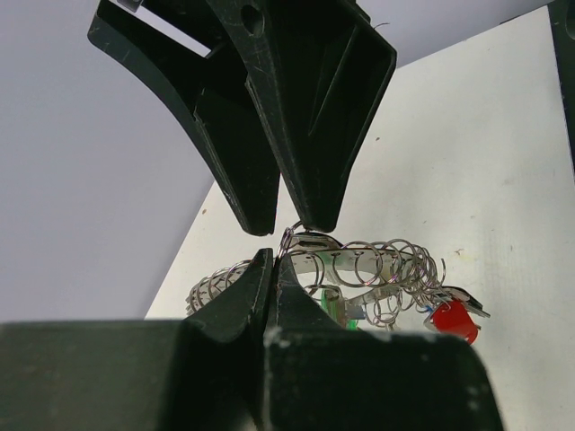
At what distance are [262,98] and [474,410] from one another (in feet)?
0.389

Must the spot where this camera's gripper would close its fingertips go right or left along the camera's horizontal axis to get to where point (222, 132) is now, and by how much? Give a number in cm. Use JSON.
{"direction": "left", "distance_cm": 2.5}

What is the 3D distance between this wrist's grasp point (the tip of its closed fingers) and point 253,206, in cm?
3.6

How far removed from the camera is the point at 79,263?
64.1 cm

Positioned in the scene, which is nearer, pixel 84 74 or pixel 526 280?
pixel 526 280

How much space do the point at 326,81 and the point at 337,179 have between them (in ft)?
0.127

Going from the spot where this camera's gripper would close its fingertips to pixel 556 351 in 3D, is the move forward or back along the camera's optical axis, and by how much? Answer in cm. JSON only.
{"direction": "forward", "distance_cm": 13.1}

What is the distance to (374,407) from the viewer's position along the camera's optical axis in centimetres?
2.9

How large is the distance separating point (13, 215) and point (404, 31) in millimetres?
767

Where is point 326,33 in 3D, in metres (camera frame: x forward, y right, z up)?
(0.135, 0.016, 0.071)

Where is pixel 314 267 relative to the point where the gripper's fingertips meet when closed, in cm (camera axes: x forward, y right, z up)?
(0.9, 1.8, -0.4)

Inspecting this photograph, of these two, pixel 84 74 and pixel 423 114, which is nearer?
pixel 423 114

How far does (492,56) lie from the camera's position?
52.9cm

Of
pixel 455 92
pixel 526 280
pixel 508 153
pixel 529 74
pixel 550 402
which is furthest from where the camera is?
pixel 455 92

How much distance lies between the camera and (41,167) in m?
0.615

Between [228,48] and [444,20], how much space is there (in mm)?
628

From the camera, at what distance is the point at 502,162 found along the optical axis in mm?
411

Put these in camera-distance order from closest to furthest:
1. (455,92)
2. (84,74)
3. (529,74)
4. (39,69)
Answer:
1. (529,74)
2. (455,92)
3. (39,69)
4. (84,74)

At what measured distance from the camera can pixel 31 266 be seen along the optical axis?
0.585 meters

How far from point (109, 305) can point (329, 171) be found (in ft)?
2.168

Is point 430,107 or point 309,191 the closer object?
point 309,191

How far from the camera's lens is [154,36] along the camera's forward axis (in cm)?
15.4

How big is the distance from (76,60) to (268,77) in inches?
29.21

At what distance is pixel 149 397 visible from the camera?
0.098ft

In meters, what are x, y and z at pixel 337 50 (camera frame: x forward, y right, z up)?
(0.138, 0.020, 0.066)

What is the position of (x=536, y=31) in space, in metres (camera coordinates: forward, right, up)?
(0.501, 0.360, 0.269)

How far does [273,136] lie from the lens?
0.134 meters
